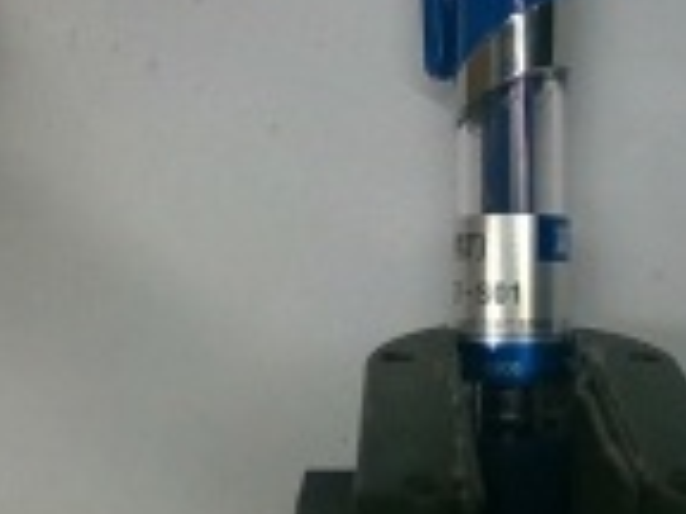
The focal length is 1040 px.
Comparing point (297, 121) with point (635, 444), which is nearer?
point (635, 444)

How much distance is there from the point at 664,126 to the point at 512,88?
0.027 meters

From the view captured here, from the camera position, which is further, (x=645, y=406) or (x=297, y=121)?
(x=297, y=121)

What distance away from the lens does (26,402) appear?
120mm

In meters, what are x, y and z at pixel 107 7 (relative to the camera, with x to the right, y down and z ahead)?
(-0.026, -0.027, 0.119)

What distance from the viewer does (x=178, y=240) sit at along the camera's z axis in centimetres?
11.7

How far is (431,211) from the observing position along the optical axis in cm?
11.0

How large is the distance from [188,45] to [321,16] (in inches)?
0.60

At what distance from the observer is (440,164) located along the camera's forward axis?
0.110 meters

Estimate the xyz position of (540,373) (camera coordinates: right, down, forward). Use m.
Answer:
(0.016, 0.010, 0.084)

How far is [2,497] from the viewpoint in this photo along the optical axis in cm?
12.0

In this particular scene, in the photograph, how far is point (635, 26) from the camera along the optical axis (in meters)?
0.106

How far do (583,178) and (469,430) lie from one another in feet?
0.126

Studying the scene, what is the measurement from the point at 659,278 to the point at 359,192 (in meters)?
0.033

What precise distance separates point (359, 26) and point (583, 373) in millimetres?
47

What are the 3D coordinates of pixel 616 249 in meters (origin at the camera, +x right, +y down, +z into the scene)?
(0.028, -0.001, 0.106)

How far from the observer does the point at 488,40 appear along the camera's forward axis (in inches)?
3.44

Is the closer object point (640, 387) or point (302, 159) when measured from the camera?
point (640, 387)

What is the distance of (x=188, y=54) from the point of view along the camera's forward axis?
0.117 meters

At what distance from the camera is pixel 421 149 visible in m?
0.111
